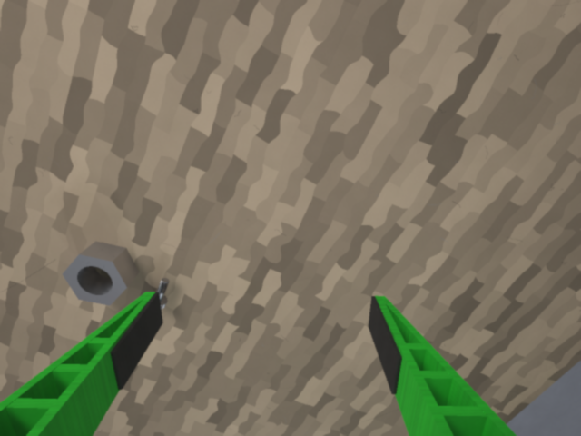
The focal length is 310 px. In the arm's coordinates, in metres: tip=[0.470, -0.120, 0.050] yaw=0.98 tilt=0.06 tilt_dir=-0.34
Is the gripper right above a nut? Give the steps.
Nut: pixel (93, 281)
Where the gripper would land: (275, 216)
Gap right in the image ≈ -0.135 m
Gap up in the image ≈ -0.051 m
Image right, in the arm's axes = (cos(yaw), sin(yaw)) = (cos(0.98), sin(0.98)) = (0.557, 0.830)
Image up, in the arm's axes = (-sin(yaw), cos(yaw)) = (-0.830, 0.557)
Move = gap right · image right + gap up · image up = -0.135 · (0.557, 0.830) + (-0.051) · (-0.830, 0.557) = (-0.033, -0.140) m
Target = tip + move = (0.470, -0.120) + (-0.033, -0.140) = (0.437, -0.260) m
Length of the move = √((-0.033)² + (-0.140)²) = 0.144 m
Lined up (within 0.02 m)? 0.144 ≥ 0.02, so no
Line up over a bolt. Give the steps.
Bolt: pixel (162, 292)
Where the gripper would land: (275, 216)
Gap right in the image ≈ -0.085 m
Gap up in the image ≈ -0.060 m
Image right, in the arm's axes = (cos(yaw), sin(yaw)) = (cos(0.98), sin(0.98)) = (0.557, 0.830)
Image up, in the arm's axes = (-sin(yaw), cos(yaw)) = (-0.830, 0.557)
Move = gap right · image right + gap up · image up = -0.085 · (0.557, 0.830) + (-0.060) · (-0.830, 0.557) = (0.002, -0.104) m
Target = tip + move = (0.470, -0.120) + (0.002, -0.104) = (0.472, -0.224) m
Length of the move = √(0.002² + (-0.104)²) = 0.104 m
Lined up to begin with (within 0.02 m)? 0.104 ≥ 0.02, so no
